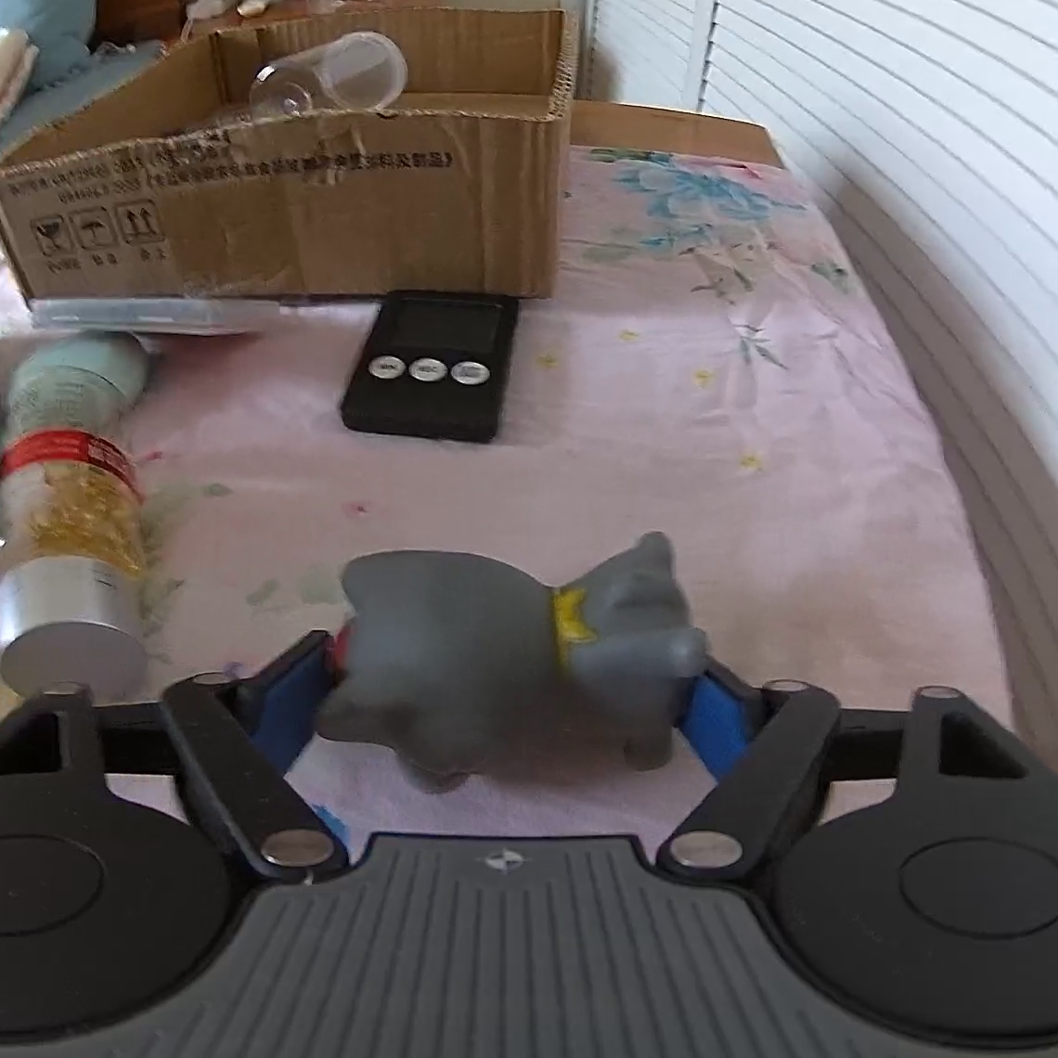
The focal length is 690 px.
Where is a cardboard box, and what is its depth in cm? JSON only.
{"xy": [436, 192], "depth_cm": 22.4}
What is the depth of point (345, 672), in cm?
11.7
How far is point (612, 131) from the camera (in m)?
0.39
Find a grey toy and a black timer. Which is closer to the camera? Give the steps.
Grey toy: at (458, 649), depth: about 11.5 cm
Black timer: at (436, 355), depth: about 23.0 cm
Comparison: 11.5 < 23.0
Answer: grey toy
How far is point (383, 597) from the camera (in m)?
0.12
